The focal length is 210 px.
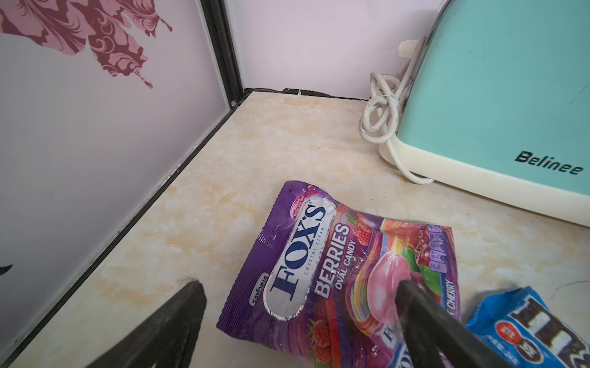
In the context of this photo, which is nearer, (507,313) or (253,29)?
(507,313)

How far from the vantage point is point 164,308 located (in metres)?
0.07

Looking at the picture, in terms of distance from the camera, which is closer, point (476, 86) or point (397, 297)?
point (397, 297)

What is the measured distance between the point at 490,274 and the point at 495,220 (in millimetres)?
61

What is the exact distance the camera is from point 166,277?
175 millimetres

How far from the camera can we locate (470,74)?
0.17 meters

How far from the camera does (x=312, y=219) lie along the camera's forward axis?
171 mm

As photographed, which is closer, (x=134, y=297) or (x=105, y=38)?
(x=134, y=297)

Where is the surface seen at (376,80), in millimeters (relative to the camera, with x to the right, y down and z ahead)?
(88, -101, 229)

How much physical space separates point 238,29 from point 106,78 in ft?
0.84

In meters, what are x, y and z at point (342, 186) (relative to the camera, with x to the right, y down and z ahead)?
(0.053, 0.010, 0.238)

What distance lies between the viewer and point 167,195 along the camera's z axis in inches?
9.32

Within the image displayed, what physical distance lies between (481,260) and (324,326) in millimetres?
152

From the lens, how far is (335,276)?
0.471ft

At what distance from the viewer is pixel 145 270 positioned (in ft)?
0.59

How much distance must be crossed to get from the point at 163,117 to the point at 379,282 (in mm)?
344

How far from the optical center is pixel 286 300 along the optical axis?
138 millimetres

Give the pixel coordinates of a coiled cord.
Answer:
(380, 108)
